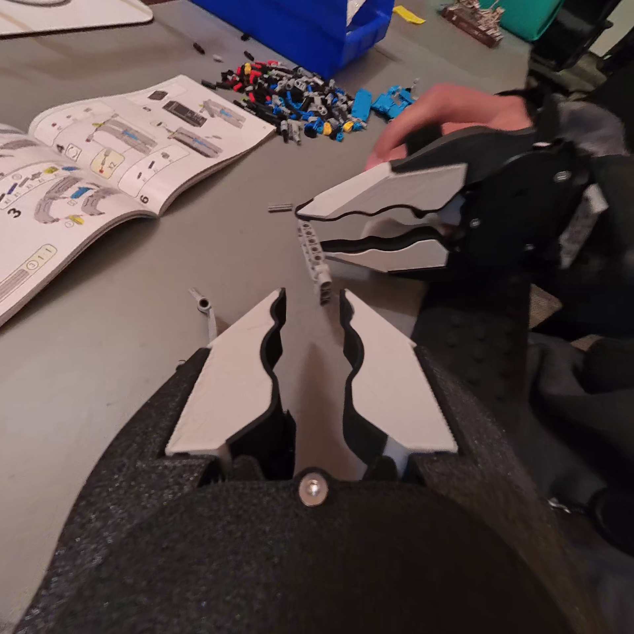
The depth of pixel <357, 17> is 468mm.
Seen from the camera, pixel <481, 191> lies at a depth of 152mm.
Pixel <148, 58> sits 314mm from the camera.
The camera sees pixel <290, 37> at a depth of 379mm.
